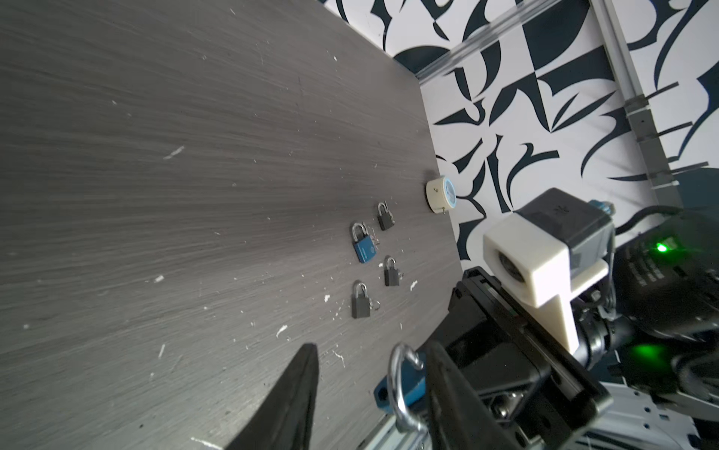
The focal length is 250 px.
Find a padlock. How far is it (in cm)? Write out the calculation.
Location: (365, 249)
Edge pixels: (354, 223), (369, 259)
Span in the image = sqrt((369 - 354)^2 + (259 - 223)^2) = 39 px
True span ≈ 6.5 cm
Distance from the camera = focal length * true span / span in the image = 250 * 6.5 / 39 = 41.7 cm
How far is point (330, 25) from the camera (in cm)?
51.5
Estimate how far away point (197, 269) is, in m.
0.249
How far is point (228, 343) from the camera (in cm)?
25.6
